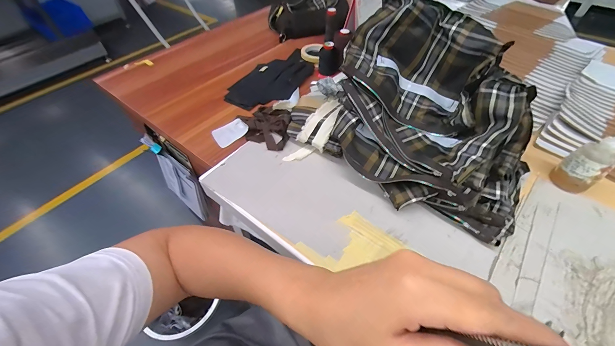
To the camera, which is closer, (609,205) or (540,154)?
(609,205)

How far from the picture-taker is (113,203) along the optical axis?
148.1 cm

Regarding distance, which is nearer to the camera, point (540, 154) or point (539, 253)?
point (539, 253)

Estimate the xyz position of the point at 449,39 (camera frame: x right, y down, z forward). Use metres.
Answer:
(0.278, -0.263, 0.514)

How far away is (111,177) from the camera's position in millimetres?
1466

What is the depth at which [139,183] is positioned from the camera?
1.524m

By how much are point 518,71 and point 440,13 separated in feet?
1.598

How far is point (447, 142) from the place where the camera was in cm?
51.2

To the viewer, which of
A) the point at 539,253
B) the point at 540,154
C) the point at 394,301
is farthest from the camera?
the point at 540,154

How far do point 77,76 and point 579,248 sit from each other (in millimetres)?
2830

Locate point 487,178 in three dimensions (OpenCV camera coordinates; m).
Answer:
(0.305, 0.009, 0.446)

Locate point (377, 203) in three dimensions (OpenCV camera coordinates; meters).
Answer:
(0.137, 0.060, 0.515)

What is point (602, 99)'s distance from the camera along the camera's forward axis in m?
0.703

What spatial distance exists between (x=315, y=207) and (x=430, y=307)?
38.8 cm

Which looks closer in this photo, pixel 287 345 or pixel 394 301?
pixel 394 301

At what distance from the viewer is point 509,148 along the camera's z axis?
18.40 inches

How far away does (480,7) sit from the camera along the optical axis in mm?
1110

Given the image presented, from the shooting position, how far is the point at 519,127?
48.7 cm

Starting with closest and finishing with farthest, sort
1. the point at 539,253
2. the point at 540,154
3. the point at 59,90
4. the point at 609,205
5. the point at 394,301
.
the point at 394,301 → the point at 539,253 → the point at 609,205 → the point at 540,154 → the point at 59,90

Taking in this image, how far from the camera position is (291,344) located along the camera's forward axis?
21.36 inches

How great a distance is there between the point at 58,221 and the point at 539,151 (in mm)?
2019

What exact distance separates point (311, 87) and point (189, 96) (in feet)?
1.136

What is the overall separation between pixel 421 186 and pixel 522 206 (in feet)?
0.690
